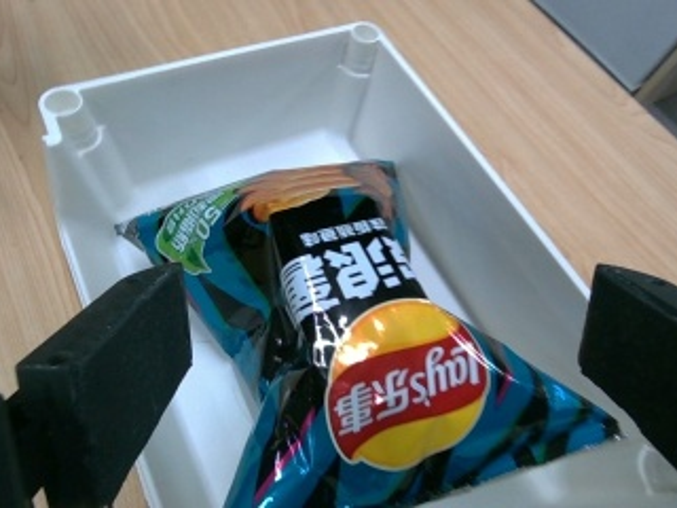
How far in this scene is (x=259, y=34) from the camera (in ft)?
1.245

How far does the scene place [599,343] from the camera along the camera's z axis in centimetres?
9.0

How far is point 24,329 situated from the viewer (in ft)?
0.793

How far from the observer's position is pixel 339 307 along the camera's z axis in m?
0.152

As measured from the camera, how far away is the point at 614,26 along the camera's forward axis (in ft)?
4.152

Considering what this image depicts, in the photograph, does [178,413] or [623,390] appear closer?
[623,390]

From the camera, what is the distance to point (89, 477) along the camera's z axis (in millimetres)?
62

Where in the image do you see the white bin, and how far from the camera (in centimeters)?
[214,100], 26.4 centimeters

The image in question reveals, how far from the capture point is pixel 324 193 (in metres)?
0.187

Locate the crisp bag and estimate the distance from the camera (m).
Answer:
(352, 337), 0.148 m

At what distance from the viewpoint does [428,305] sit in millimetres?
156

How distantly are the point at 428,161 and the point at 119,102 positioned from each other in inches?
6.71

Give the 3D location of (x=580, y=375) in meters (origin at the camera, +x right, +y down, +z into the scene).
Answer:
(0.120, 0.061, 0.226)

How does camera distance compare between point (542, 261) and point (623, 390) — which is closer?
point (623, 390)

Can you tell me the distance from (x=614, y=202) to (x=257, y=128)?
27.5 centimetres

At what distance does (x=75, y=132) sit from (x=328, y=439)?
0.187m

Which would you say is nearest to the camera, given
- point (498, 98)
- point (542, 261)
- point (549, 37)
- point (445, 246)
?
point (542, 261)

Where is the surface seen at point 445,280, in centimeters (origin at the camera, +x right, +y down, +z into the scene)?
(6.8, 1.7, 29.1)

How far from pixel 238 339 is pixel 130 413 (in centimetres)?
15.8
